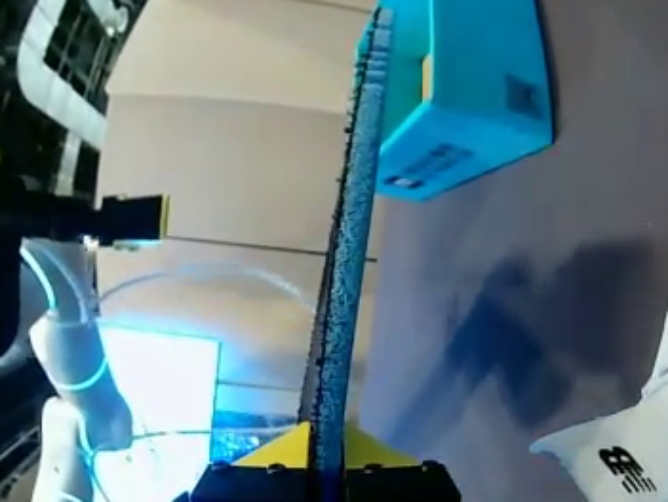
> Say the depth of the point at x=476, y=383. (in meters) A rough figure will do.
About 0.44 m
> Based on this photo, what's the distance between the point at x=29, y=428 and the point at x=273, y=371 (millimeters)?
About 6064 mm
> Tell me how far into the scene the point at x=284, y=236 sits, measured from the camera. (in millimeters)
About 1881 mm
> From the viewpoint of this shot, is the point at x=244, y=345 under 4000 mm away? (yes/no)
Yes
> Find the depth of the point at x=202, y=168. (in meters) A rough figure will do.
About 1.75 m
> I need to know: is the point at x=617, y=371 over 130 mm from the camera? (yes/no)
Yes
